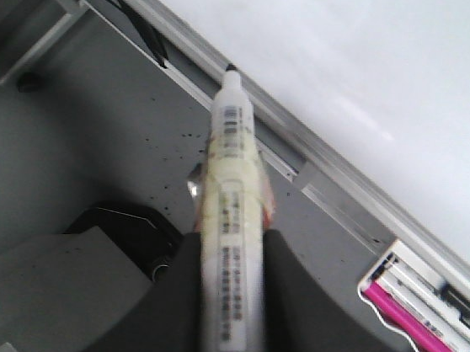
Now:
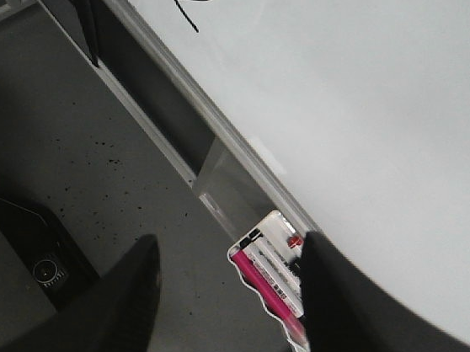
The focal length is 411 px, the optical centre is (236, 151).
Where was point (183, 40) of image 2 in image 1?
[257, 56]
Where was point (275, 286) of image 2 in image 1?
[426, 323]
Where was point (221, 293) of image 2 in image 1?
[341, 271]
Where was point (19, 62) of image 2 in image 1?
[95, 68]
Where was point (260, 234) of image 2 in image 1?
[395, 258]
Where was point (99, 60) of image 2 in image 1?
[166, 60]
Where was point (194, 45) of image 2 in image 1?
[275, 63]
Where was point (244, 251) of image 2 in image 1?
[378, 283]
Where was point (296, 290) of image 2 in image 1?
[456, 325]
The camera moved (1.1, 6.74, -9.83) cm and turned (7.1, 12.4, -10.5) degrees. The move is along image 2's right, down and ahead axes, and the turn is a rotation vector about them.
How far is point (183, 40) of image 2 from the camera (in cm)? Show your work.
In image 1: (257, 56)
Lens distortion: small
Without the rotation = (257, 56) rotated by (-7.1, -12.4, 10.5) degrees = (181, 105)
Shift in y = 105 - 40 = 65 px
Pixels from centre = 105 - 151 = -46 px
Depth = (focal length × move down - pixels from centre × move ahead) / shift = (411 × 6.74 - (-46) × (-9.83)) / 65 = (2770.14 - 452.18) / 65 = 2317.96 / 65 = 35.7 cm
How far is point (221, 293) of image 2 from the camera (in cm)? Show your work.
In image 1: (341, 271)
Lens distortion: small
Without the rotation = (341, 271) rotated by (-7.1, -12.4, 10.5) degrees = (224, 334)
Shift in y = 334 - 293 = 41 px
Pixels from centre = 334 - 151 = 183 px
Depth = (focal length × move down - pixels from centre × move ahead) / shift = (411 × 6.74 - 183 × (-9.83)) / 41 = (2770.14 - (-1798.89)) / 41 = 4569.03 / 41 = 111.4 cm
